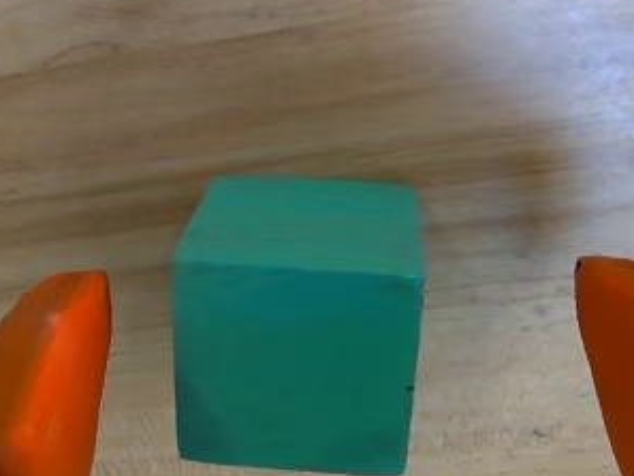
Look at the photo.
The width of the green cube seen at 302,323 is 4 centimeters.
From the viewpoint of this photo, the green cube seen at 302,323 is 13 centimeters away.
